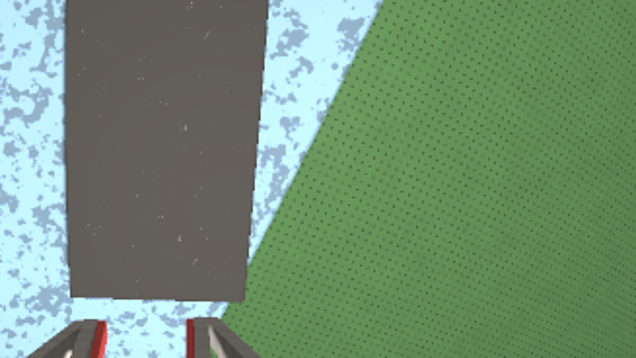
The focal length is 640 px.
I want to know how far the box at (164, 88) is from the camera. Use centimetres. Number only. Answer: 29.4
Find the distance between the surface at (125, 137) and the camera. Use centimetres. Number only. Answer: 29.7
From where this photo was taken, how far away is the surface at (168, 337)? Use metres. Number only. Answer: 0.376
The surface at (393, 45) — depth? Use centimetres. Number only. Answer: 110.4
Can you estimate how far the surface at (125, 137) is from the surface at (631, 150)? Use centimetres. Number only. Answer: 125.6
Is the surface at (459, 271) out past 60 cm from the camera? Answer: Yes
